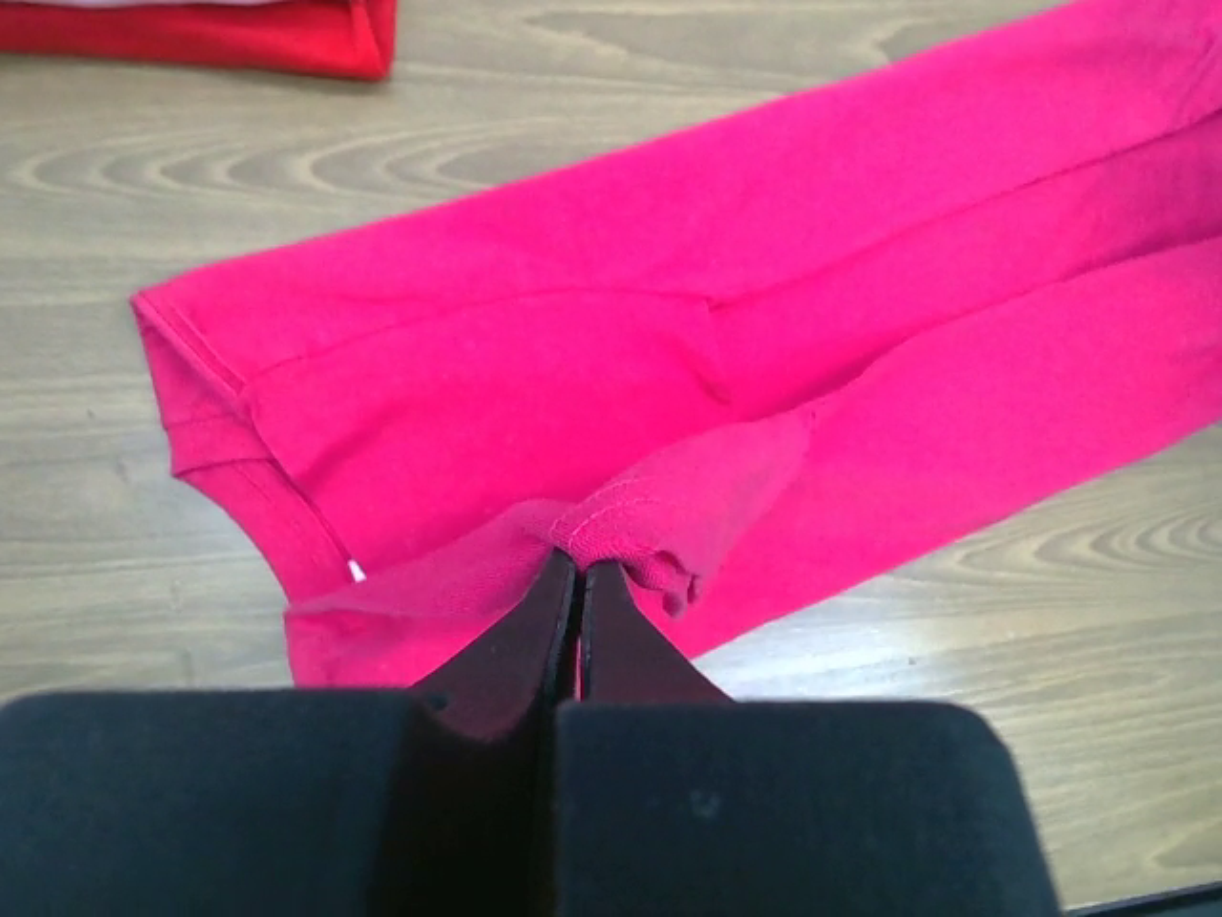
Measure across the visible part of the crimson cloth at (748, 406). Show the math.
Real span ≈ 24.1 cm
Edge pixels: (667, 137), (809, 605)
Apparent span = √((809 - 667)² + (605 - 137)²) = 489 px
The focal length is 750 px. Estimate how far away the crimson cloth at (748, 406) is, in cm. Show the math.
Depth = focal length × real span / apparent span = 750 × 24.1 / 489 = 37.0 cm
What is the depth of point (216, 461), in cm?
31.6
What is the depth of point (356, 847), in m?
0.03
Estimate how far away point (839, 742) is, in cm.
3.2
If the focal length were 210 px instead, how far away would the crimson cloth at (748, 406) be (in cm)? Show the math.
Depth = focal length × real span / apparent span = 210 × 24.1 / 489 = 10.3 cm
